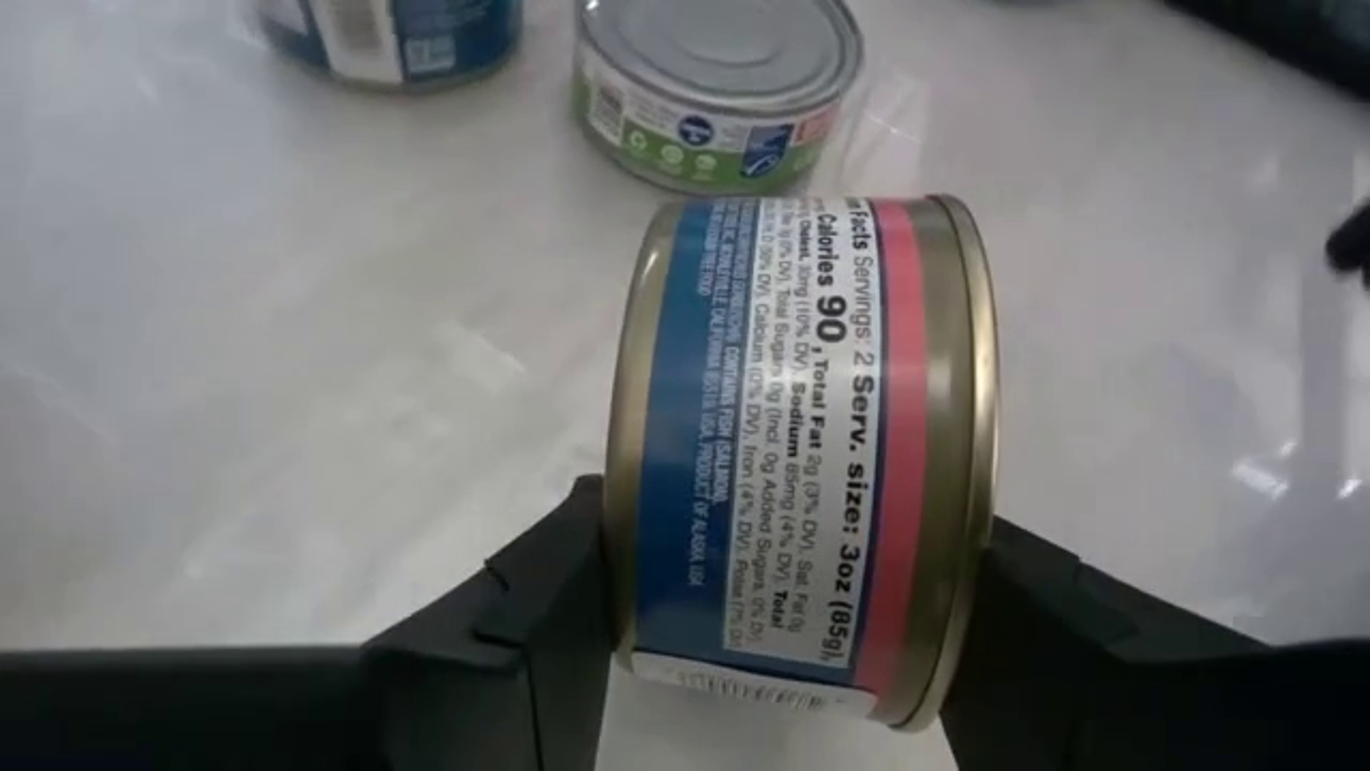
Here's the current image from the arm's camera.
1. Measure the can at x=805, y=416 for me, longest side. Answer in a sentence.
Measured along its longest side, the can at x=805, y=416 is about 6.8 cm.
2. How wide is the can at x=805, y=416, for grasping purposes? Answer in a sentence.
For the can at x=805, y=416, the width is 4.4 cm.
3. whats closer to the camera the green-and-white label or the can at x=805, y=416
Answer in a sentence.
The nearer to the camera, of the green-and-white label and the can at x=805, y=416, is the can.
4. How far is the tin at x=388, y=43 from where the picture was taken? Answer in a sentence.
From where the picture was taken, the tin at x=388, y=43 is about 19.3 cm away.
